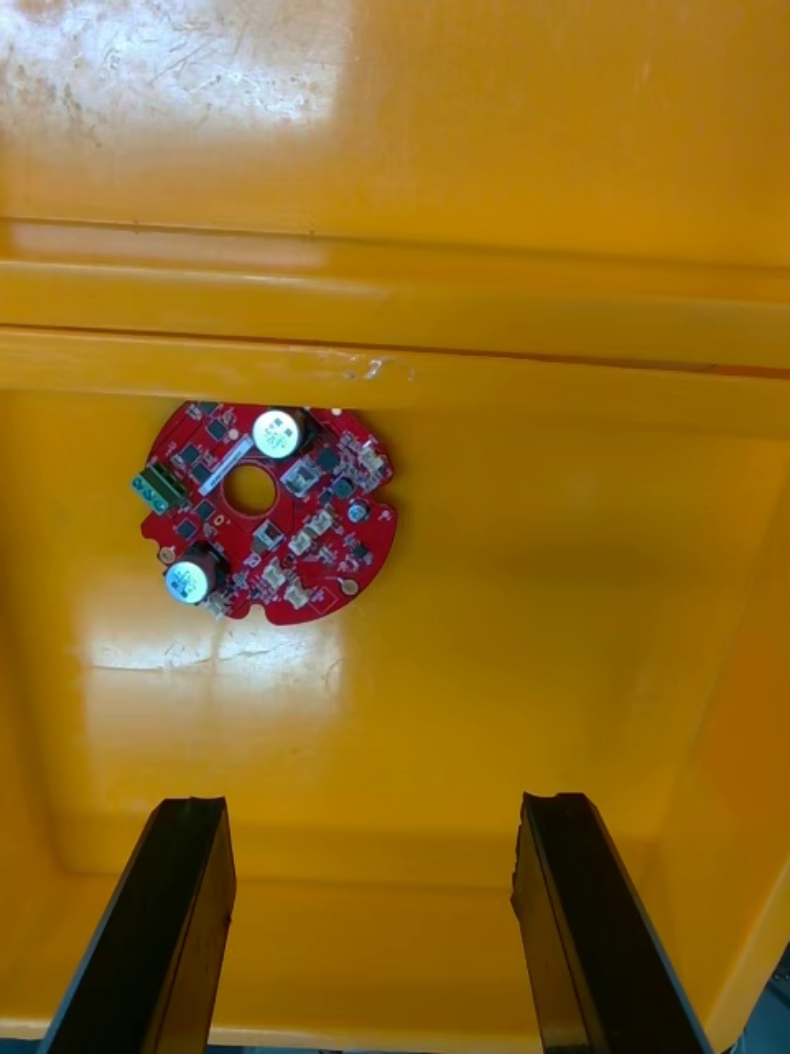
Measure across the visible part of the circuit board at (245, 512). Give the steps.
Actual size ≈ 8.6 cm
Opposite edges: (148, 506), (395, 523)
Apparent size = √((395 − 148)² + (523 − 506)²) = 248 px
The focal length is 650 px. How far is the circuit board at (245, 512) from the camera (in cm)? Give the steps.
Distance from the camera = focal length × actual size ÷ apparent size = 650 × 8.6 ÷ 248 = 22.5 cm
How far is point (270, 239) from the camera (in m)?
0.20
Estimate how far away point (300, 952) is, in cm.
30.1
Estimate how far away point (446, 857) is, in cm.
32.1
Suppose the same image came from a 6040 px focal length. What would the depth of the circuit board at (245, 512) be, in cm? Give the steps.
Distance from the camera = focal length × actual size ÷ apparent size = 6040 × 8.6 ÷ 248 = 209.5 cm
